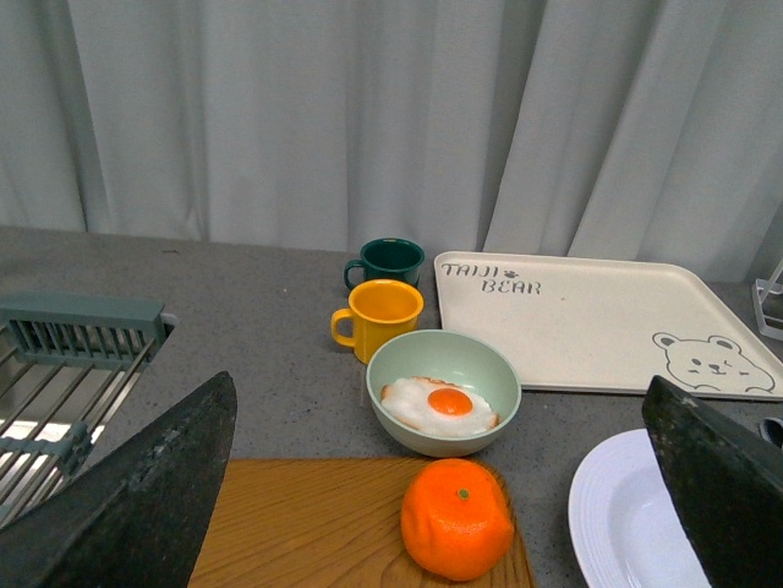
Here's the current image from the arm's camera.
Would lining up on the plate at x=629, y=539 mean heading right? Yes
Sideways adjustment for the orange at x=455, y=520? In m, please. Right: 0.031 m
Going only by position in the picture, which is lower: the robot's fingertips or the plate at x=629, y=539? The plate at x=629, y=539
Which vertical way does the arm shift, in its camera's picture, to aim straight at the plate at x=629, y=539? Down
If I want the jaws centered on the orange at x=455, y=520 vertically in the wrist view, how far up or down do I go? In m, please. Down: 0.204 m
